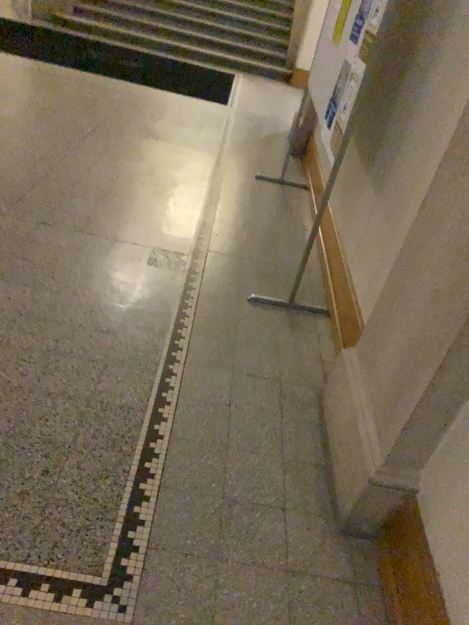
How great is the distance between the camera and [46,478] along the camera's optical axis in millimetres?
1521

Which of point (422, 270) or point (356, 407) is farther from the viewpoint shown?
point (356, 407)

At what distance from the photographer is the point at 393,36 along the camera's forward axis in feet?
8.59

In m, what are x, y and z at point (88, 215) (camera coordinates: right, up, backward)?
(-0.83, 0.52, -2.94)

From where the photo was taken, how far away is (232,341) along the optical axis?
226cm

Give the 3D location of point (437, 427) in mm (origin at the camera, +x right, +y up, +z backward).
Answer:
(532, -318, -1352)

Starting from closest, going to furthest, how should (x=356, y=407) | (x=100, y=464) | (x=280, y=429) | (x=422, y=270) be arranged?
(x=422, y=270) → (x=100, y=464) → (x=356, y=407) → (x=280, y=429)

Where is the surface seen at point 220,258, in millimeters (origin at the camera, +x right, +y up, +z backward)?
(-76, 259, -2848)

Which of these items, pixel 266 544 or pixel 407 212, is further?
pixel 407 212

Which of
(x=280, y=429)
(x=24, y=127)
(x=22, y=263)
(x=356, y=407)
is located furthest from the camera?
(x=24, y=127)

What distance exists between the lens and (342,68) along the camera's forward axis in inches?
109

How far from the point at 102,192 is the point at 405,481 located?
249cm

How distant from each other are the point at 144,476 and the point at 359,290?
135cm

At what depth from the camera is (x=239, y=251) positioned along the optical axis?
2.97 meters

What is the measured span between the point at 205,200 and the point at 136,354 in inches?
66.6

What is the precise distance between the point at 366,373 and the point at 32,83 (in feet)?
15.3

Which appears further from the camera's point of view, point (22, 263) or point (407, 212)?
point (22, 263)

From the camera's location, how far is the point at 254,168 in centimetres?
423

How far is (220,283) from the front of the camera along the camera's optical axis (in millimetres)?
2635

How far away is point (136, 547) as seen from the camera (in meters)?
1.40

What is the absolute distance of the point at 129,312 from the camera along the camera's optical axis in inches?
89.4

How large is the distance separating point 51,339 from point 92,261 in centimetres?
63

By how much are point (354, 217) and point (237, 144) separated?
2226mm
